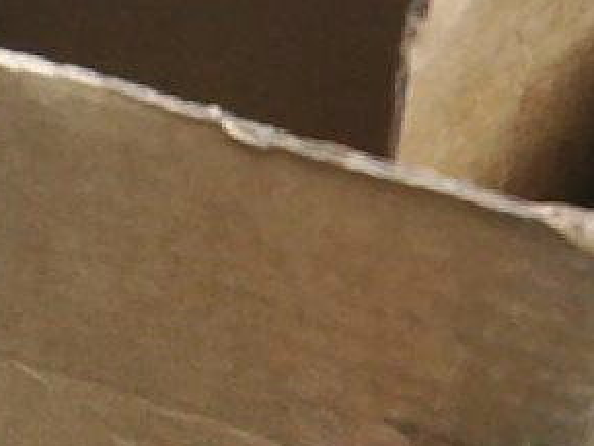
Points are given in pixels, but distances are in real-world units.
The spot at pixel x=551, y=362 and the spot at pixel x=89, y=373 are 60 mm apart.
The spot at pixel x=297, y=442 and the spot at pixel x=169, y=179 are 37 mm apart.
The spot at pixel x=426, y=366 and the spot at pixel x=107, y=311 are 40 mm apart.
